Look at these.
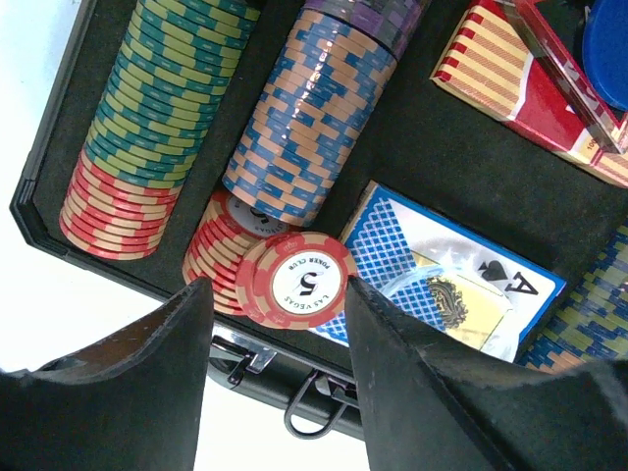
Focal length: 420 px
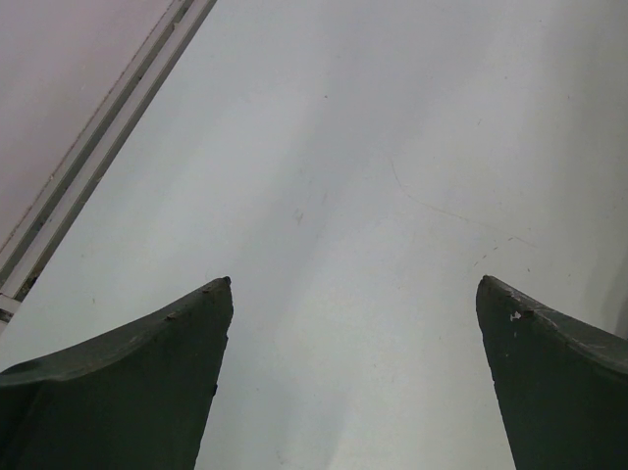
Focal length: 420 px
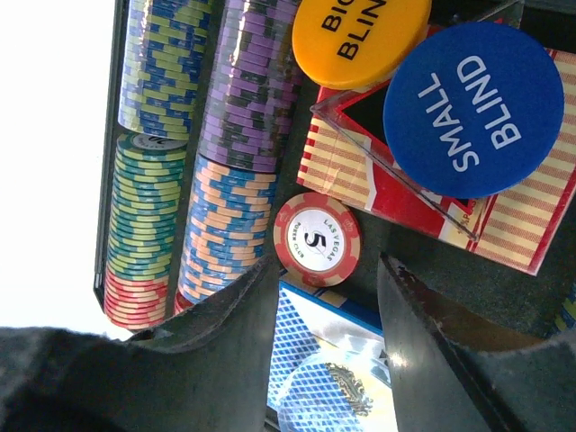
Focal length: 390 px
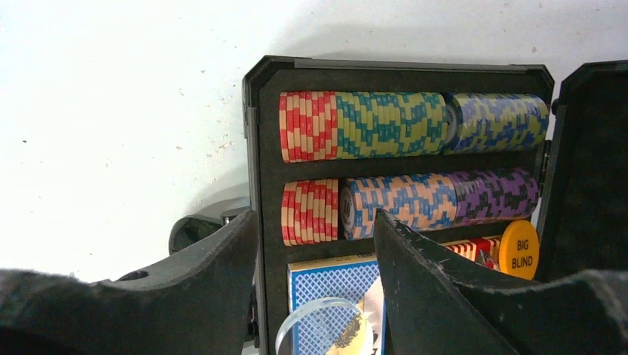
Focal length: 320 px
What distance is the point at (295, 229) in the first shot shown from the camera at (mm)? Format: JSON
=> {"estimate_mm": 160}
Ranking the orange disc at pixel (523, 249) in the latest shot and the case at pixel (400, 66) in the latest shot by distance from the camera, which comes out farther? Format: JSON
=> {"estimate": "orange disc"}
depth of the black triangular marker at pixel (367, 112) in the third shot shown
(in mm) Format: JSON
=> {"estimate_mm": 126}
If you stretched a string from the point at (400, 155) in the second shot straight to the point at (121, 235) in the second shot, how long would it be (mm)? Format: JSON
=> {"estimate_mm": 263}
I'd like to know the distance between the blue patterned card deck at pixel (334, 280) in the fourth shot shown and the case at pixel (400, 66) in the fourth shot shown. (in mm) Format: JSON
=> {"estimate_mm": 137}
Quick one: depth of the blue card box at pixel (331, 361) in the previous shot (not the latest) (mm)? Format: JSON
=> {"estimate_mm": 155}
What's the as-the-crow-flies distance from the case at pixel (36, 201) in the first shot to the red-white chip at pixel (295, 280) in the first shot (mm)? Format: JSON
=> {"estimate_mm": 106}
